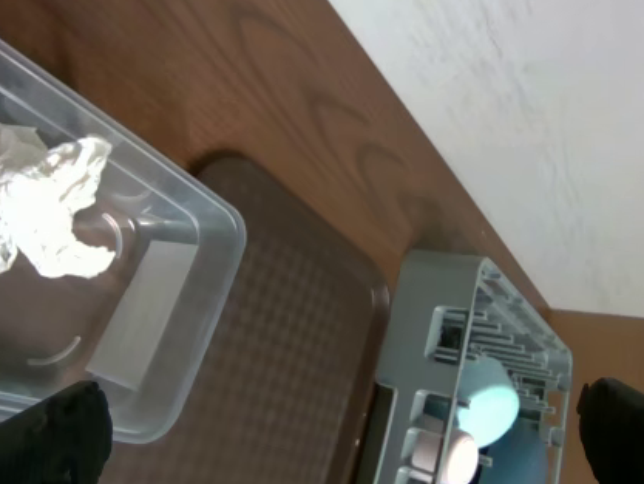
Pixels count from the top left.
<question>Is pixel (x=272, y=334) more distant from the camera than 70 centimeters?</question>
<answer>No.</answer>
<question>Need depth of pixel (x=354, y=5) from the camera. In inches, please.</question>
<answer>Around 19.7 inches.</answer>
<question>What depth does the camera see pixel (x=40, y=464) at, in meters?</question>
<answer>Around 0.078 meters.</answer>
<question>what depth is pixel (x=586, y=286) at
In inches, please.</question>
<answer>Around 38.2 inches.</answer>
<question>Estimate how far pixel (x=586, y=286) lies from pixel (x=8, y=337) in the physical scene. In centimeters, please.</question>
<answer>Around 97.4 centimeters.</answer>
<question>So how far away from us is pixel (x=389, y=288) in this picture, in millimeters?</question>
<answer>Around 605 millimeters.</answer>
